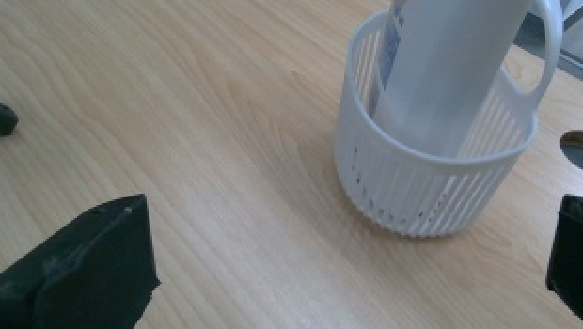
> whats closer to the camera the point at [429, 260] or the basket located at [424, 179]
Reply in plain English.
The basket located at [424, 179] is in front.
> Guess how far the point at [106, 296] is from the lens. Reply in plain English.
Somewhere near 70 mm.
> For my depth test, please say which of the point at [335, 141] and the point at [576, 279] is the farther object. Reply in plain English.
Looks like the point at [335, 141].
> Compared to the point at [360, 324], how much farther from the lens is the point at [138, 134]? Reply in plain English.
95 mm behind.
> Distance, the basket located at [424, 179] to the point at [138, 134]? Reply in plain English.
Just about 225 mm.
